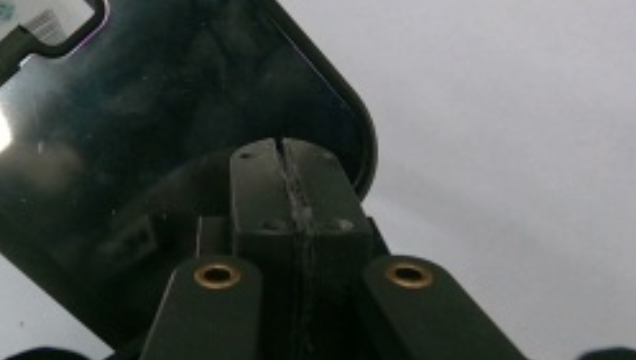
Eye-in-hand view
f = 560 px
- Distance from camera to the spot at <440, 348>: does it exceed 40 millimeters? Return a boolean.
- True
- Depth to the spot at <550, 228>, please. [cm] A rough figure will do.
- Around 21 centimeters
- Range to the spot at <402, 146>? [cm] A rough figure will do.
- Around 24 centimeters
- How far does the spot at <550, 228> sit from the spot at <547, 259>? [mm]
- Around 13 millimeters
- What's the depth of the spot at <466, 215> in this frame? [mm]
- Around 221 millimeters
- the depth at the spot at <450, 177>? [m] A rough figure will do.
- Around 0.23 meters
